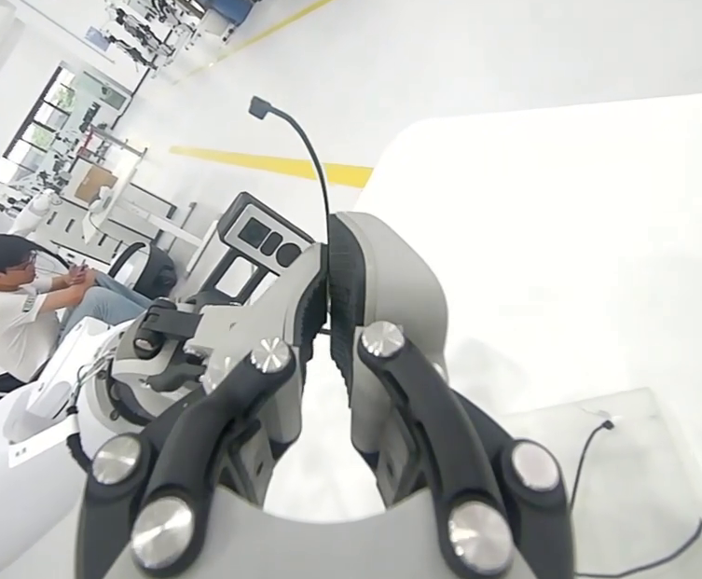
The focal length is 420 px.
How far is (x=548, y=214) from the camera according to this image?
335mm

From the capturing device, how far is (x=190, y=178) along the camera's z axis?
3.534 meters

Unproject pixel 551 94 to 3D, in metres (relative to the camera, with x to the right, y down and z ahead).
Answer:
(0.647, -0.641, 1.315)

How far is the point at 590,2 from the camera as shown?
1357 mm

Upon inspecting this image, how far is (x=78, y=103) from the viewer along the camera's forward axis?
4862 millimetres

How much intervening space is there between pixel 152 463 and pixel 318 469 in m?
0.348

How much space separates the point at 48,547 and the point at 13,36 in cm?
556.3

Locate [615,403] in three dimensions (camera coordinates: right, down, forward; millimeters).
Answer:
(152, 63, 261)

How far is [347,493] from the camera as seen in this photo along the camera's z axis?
1.194 feet

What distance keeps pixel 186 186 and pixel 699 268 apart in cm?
373.1

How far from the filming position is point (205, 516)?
64 mm

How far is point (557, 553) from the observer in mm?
66

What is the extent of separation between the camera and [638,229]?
286mm

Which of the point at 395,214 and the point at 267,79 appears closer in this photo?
the point at 395,214

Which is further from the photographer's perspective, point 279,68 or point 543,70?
point 279,68

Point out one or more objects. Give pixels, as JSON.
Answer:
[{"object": "black zip tie", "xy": [307, 150]}]

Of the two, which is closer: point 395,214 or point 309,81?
point 395,214

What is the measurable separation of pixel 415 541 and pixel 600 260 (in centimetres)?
28.8
